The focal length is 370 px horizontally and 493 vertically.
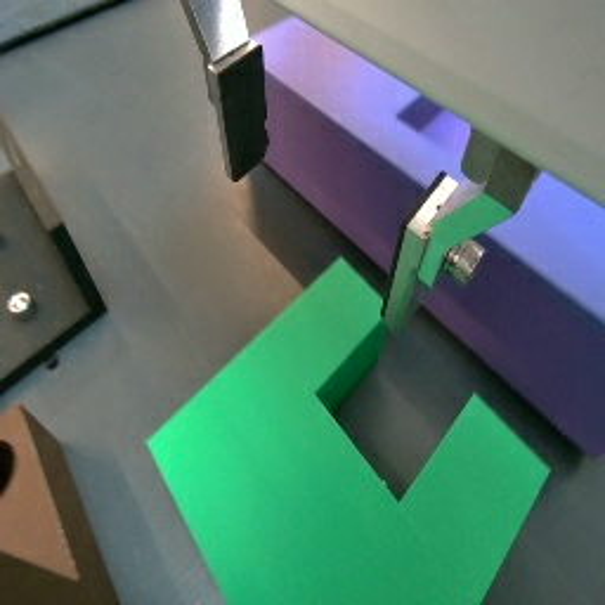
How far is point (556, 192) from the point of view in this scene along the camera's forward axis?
0.155 meters

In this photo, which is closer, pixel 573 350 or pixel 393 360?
pixel 573 350

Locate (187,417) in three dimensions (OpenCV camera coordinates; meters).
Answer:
(-0.040, 0.032, 0.135)

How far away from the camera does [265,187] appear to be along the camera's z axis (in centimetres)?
23.9

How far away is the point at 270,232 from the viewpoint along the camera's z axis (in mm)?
220

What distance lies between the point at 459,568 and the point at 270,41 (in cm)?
21.7

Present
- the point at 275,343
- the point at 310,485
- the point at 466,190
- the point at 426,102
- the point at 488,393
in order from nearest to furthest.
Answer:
1. the point at 466,190
2. the point at 310,485
3. the point at 275,343
4. the point at 488,393
5. the point at 426,102

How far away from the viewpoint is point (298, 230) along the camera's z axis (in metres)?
0.221

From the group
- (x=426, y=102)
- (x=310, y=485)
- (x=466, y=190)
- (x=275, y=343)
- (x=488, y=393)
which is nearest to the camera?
(x=466, y=190)

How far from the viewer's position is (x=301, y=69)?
20.2 cm

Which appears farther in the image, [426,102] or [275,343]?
[426,102]

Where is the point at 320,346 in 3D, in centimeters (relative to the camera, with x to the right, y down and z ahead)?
(1.0, 1.3, 14.9)

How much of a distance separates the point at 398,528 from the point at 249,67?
0.443 feet

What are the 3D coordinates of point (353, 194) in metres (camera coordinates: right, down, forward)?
(0.030, -0.042, 0.193)

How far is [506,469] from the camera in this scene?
0.126 m

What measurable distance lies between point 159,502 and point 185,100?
0.755ft

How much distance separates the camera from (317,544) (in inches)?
4.53

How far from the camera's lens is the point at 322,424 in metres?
0.133

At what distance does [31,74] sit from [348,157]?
293mm

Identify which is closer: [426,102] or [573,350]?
[573,350]

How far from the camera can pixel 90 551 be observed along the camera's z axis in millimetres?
132

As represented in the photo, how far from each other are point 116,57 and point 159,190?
0.151 metres

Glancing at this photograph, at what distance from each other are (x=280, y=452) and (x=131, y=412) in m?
0.080
